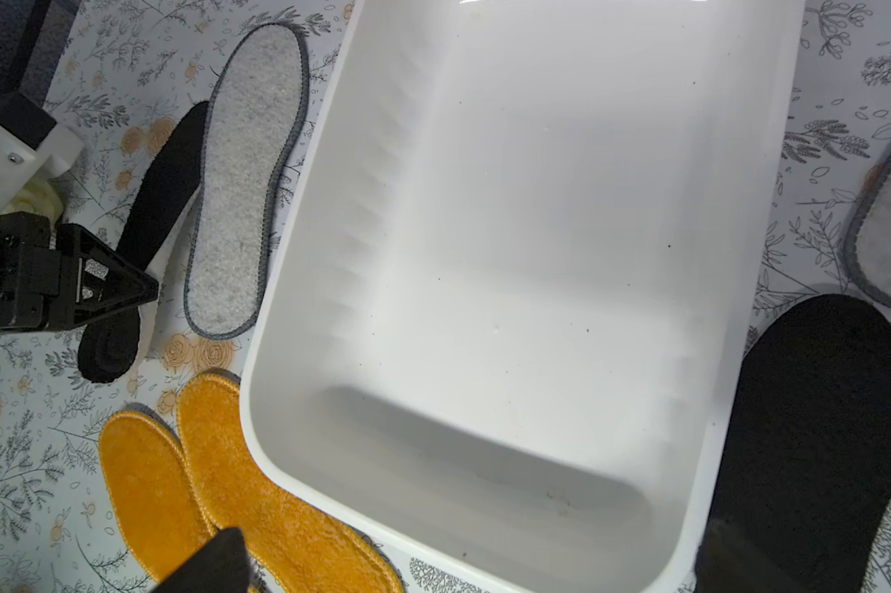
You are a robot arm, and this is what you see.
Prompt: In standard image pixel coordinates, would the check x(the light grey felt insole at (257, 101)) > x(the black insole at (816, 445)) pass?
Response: No

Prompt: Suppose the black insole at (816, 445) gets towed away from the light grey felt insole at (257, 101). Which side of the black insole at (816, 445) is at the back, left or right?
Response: Left

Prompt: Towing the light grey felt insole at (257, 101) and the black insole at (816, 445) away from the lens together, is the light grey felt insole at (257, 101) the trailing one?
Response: No

